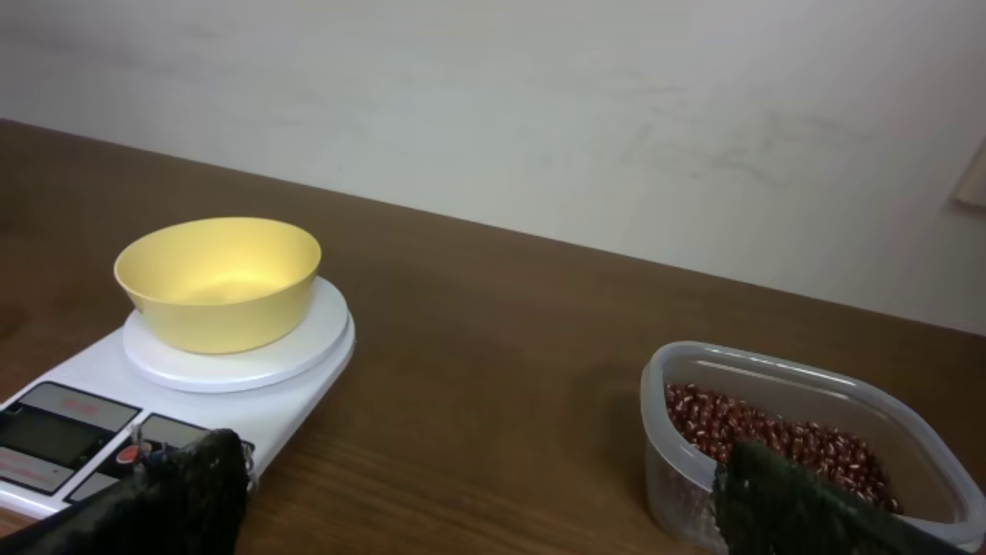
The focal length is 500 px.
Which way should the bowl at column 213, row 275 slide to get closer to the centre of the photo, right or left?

right

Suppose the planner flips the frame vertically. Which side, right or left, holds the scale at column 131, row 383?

left

